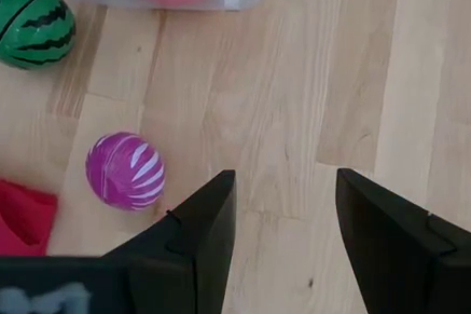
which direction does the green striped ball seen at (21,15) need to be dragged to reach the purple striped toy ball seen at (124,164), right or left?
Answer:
right
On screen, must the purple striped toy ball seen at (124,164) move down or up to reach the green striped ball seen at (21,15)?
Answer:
up
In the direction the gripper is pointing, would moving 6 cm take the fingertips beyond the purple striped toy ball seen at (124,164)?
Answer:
nope
